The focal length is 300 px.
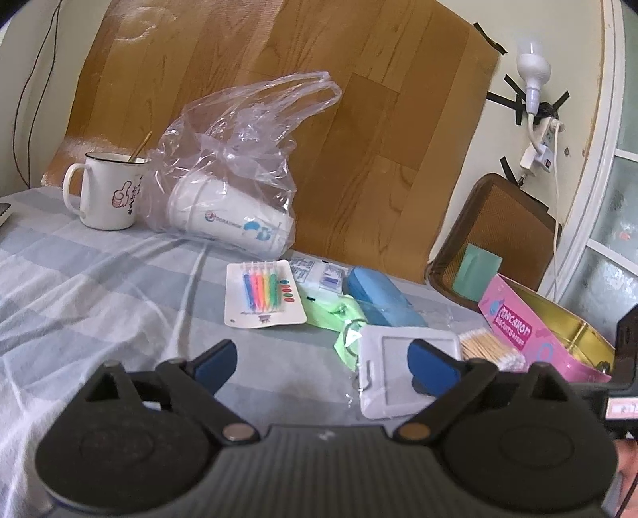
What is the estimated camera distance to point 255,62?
0.382 meters

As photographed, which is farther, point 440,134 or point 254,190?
point 440,134

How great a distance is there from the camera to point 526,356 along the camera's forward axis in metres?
0.314

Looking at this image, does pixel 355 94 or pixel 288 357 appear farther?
pixel 355 94

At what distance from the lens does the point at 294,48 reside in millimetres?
378

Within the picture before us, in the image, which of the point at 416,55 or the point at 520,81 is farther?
the point at 520,81

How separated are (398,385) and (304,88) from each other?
15.98 inches

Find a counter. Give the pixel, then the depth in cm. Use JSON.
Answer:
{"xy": [100, 287], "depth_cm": 19.8}

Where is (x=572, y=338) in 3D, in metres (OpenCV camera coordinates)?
(0.578, 0.154, 0.506)

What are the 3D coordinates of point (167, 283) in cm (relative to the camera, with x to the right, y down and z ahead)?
(-14.6, 1.0, 24.7)

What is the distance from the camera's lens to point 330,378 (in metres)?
0.216

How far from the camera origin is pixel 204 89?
1.294 feet

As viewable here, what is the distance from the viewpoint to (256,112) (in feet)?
1.184

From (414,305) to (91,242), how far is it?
430 mm

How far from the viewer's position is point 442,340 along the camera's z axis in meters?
0.219

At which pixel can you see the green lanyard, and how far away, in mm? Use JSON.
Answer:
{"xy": [345, 319], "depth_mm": 279}

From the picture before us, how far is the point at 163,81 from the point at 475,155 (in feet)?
1.989

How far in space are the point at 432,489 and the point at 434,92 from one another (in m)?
0.578

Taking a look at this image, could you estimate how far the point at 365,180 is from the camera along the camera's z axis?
510mm
